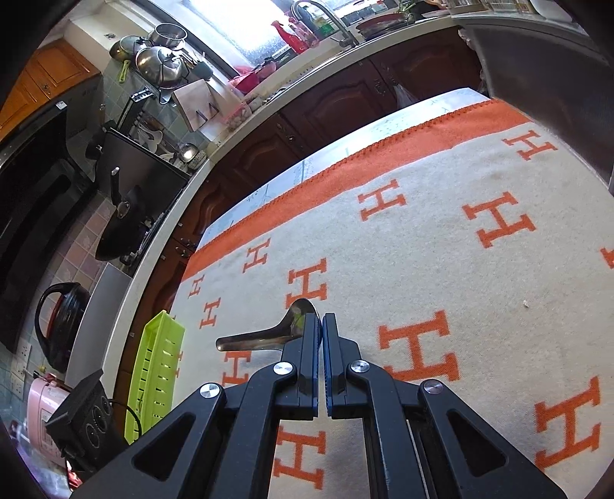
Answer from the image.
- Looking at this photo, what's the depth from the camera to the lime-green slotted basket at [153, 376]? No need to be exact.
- Roughly 25 centimeters from the viewpoint.
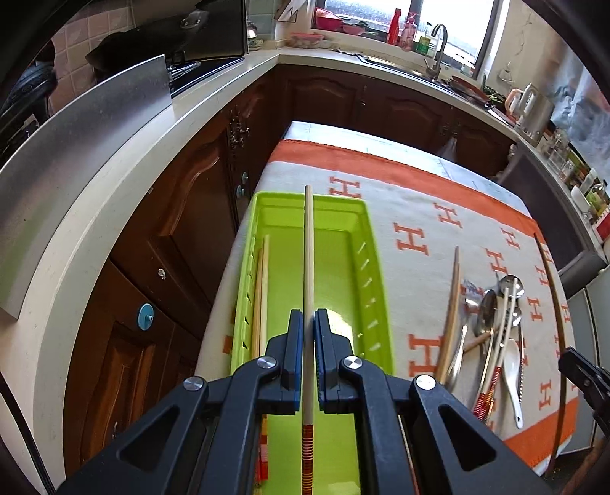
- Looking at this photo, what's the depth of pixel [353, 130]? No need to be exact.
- Roughly 81 centimeters from the viewpoint.
